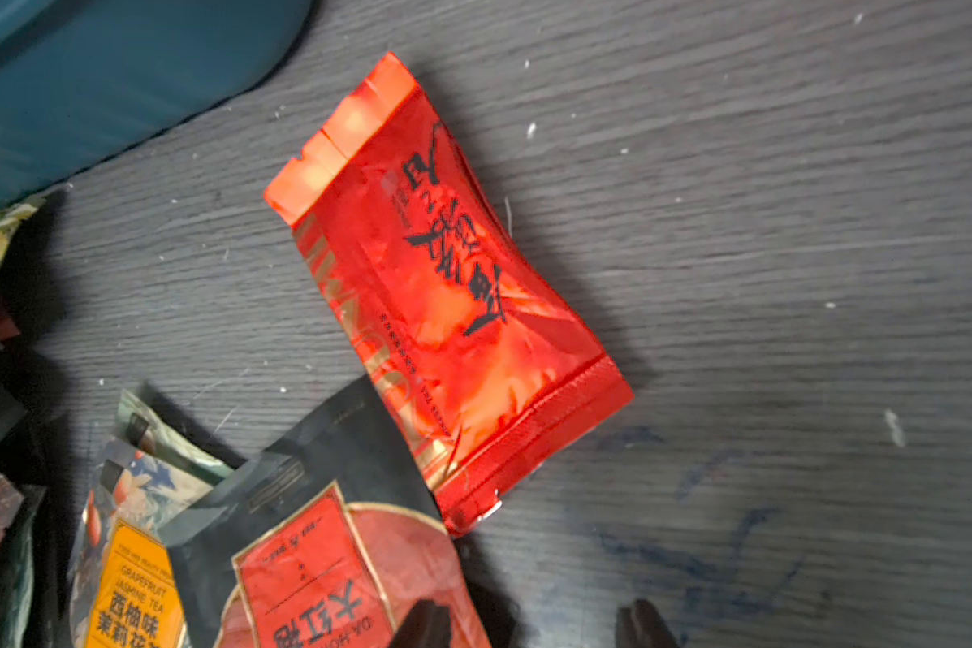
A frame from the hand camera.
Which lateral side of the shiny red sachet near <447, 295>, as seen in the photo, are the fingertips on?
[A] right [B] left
A

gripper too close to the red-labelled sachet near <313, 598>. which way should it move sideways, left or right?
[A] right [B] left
A

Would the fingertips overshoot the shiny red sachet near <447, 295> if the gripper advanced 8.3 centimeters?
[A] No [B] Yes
B

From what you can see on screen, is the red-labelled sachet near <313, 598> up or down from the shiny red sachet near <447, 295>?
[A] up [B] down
B

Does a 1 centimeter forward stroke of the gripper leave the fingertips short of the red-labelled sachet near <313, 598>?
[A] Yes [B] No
A

